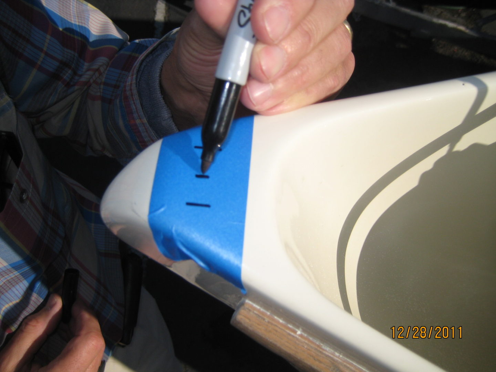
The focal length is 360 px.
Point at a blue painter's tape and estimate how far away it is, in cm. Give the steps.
Position in the image: (203, 201)
Edges: (200, 128), (200, 265)
Size in pixels = 265 - 128 = 137 px
True size ≈ 5.6 cm
Depth = focal length · true size / size in pixels = 360 · 5.6 / 137 = 14.7 cm
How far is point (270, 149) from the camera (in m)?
0.157
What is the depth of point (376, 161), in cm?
19.9
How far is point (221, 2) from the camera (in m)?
0.152
